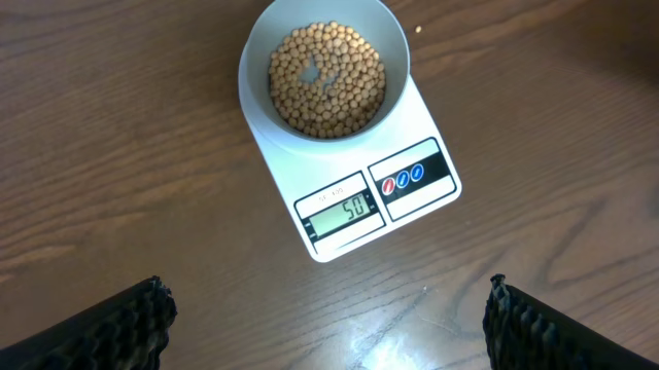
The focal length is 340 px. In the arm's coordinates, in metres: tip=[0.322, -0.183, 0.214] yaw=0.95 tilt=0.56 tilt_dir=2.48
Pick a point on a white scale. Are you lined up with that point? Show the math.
White scale: pixel (365, 181)
Going straight down, the gripper lands at: (324, 247)
Offset right in the picture ≈ 0.035 m
Offset up in the picture ≈ 0.058 m
Picture right, in the arm's axes = (cos(yaw), sin(yaw)) = (cos(0.95), sin(0.95)) = (0.582, 0.813)
Picture up, in the arm's axes = (-sin(yaw), cos(yaw)) = (-0.813, 0.582)
Move = offset right * picture right + offset up * picture up = 0.035 * (0.582, 0.813) + 0.058 * (-0.813, 0.582) = (-0.027, 0.062) m
Target = tip + move = (0.322, -0.183) + (-0.027, 0.062) = (0.295, -0.121) m
Distance to move = sqrt((-0.027)^2 + 0.062^2) = 0.068 m
Lined up (within 0.02 m)? 0.068 >= 0.02, so no
